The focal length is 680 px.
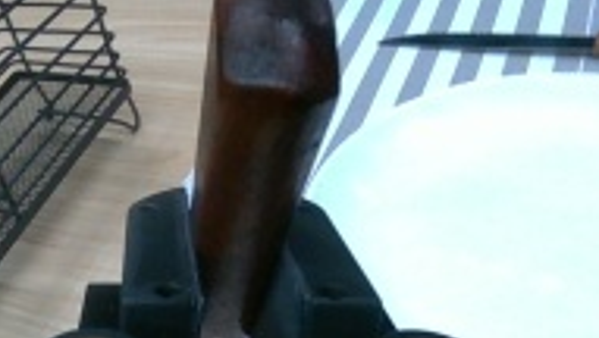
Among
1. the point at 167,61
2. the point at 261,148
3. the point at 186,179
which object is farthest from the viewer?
the point at 167,61

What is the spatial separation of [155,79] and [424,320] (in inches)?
9.22

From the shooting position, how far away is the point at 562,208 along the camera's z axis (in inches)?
11.98

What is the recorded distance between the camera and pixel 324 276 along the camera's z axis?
3.22 inches

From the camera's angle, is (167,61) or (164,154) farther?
(167,61)

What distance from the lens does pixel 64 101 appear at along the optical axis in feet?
1.309

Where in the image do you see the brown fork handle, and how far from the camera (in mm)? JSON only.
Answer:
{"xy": [265, 101], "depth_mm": 66}

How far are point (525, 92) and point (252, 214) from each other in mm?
287

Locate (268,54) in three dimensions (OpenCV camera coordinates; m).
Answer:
(-0.003, -0.011, 0.066)

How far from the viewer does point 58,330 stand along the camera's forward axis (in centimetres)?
27.7

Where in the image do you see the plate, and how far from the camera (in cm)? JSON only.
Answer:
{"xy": [591, 233], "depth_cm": 29.2}

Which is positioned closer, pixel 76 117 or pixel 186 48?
pixel 76 117

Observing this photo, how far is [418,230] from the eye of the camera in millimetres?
301

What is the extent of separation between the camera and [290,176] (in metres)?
0.075

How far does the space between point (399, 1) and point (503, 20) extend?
6.4 cm

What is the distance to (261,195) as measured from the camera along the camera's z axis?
0.076m

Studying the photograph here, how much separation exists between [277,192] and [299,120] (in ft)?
0.038

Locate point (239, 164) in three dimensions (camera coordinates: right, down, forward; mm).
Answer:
(-7, 0, 73)

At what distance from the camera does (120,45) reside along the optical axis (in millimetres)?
458
